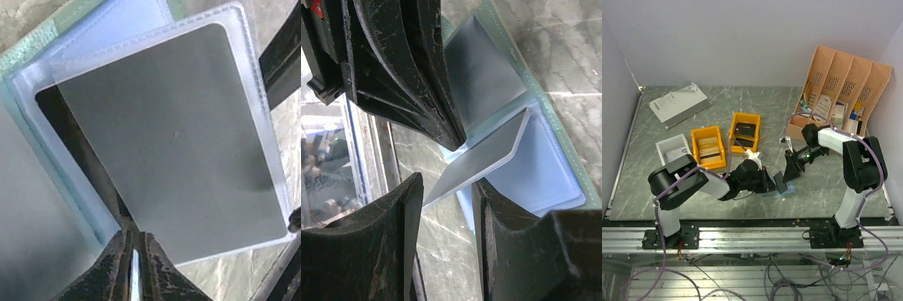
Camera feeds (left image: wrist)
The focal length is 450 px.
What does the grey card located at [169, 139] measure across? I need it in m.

0.051 m.

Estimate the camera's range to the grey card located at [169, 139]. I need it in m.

0.129 m.

